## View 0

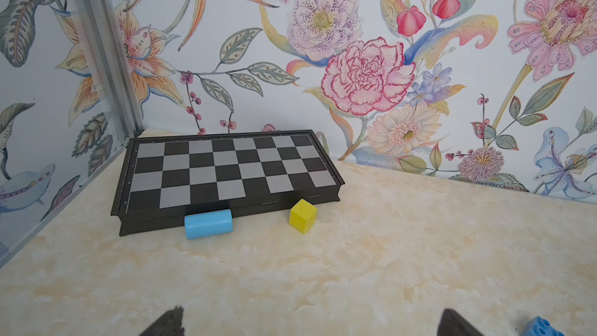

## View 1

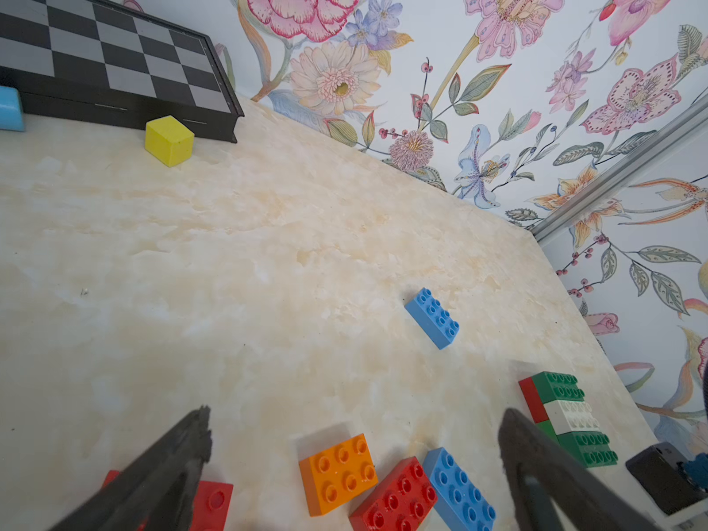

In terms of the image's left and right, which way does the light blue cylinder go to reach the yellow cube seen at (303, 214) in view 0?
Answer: right
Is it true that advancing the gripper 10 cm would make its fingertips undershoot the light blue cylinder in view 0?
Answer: yes
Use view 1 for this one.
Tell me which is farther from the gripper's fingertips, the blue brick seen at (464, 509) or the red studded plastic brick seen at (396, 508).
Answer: blue brick
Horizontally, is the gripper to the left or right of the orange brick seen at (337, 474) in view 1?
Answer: right
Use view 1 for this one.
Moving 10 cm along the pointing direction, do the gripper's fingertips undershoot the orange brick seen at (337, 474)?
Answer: no
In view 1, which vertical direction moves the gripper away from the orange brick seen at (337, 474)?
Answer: up
